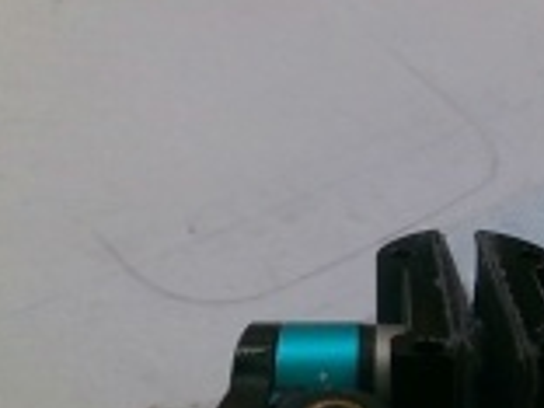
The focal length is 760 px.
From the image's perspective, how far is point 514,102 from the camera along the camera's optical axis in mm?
295

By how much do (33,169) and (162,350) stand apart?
2.67 inches

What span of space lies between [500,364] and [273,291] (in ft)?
0.403

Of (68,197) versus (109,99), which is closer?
(68,197)

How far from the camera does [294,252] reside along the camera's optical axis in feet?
0.701

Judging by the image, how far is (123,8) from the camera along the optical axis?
284 millimetres

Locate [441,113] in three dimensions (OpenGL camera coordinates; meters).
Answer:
(0.063, 0.034, -0.278)

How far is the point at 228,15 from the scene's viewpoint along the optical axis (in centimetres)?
29.5

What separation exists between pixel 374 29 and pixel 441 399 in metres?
0.256

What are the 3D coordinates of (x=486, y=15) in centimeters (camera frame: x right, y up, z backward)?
(9.9, 8.6, -34.4)

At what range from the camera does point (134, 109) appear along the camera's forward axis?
24.5 centimetres

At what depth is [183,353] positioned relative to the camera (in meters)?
0.183

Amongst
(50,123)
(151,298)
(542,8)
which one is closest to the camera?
(151,298)

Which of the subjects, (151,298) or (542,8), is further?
(542,8)

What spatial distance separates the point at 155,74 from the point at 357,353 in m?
0.195

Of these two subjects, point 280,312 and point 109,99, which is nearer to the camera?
point 280,312

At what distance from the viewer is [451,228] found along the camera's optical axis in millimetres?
233

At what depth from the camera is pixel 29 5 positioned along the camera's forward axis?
27.4 centimetres

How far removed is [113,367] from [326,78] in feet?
0.468

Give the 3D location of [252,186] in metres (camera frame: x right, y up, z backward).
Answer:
(-0.005, 0.005, -0.230)

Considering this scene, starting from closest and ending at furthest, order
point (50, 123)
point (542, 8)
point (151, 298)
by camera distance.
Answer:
point (151, 298) < point (50, 123) < point (542, 8)

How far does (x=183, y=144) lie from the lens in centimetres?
23.8

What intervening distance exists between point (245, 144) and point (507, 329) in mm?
169
